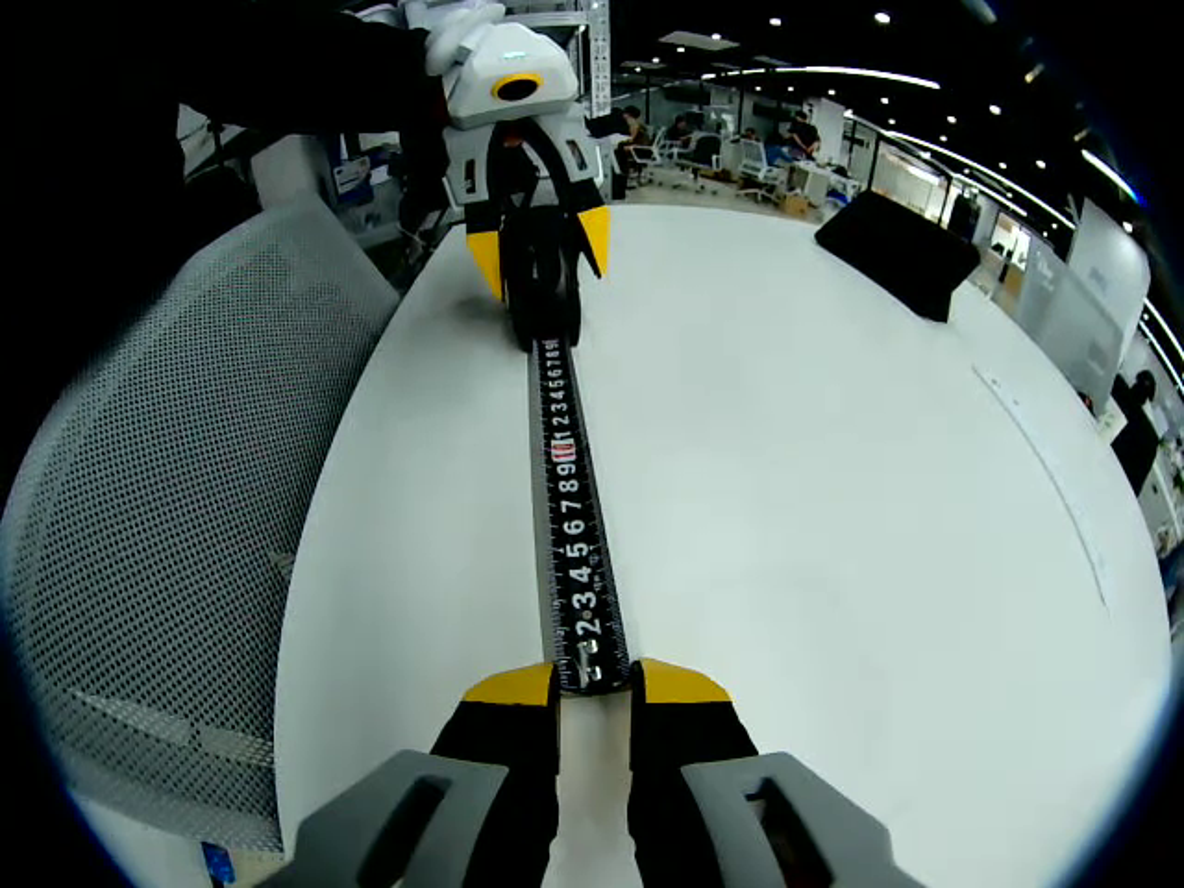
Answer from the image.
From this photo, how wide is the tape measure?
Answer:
3 cm.
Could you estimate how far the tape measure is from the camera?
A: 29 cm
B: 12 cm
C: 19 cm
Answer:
B
